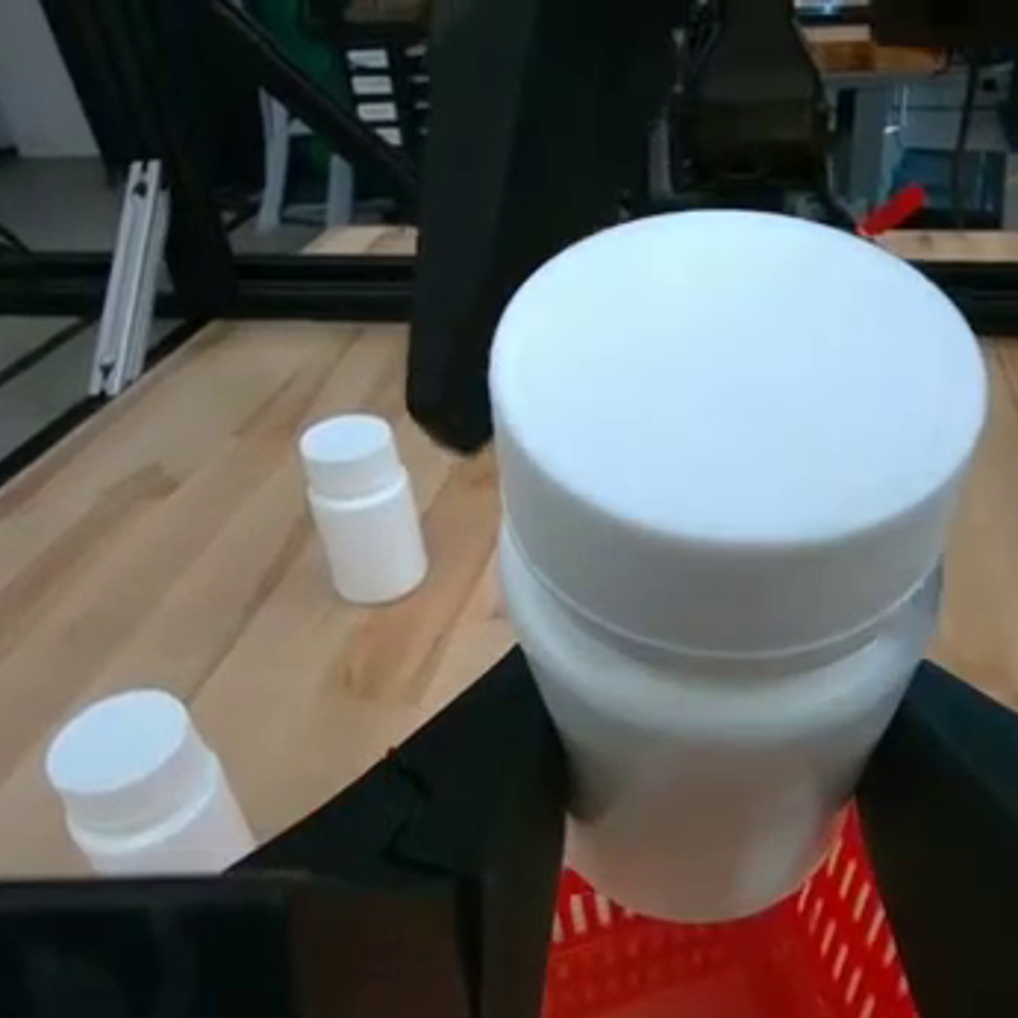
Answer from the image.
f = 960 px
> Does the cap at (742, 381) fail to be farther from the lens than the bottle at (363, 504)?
yes
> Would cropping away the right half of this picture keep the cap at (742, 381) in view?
no
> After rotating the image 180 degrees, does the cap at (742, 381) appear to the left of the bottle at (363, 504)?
yes
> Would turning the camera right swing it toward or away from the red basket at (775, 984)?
toward
